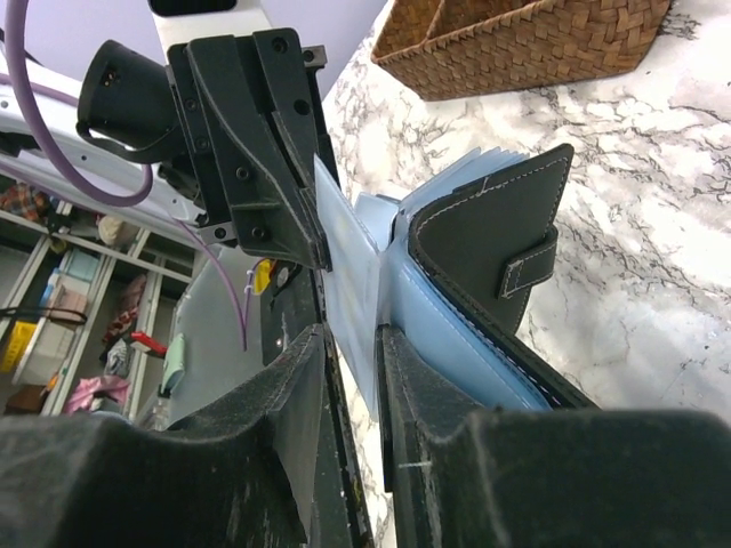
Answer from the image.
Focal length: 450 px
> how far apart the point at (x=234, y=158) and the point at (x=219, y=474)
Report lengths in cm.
18 cm
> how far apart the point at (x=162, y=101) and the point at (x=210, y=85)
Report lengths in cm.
9 cm
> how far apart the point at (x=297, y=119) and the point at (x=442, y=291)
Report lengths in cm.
12 cm
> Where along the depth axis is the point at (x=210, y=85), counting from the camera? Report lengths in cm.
19 cm
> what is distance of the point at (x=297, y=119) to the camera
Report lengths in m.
0.20 m
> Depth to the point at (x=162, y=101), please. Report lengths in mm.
257 mm
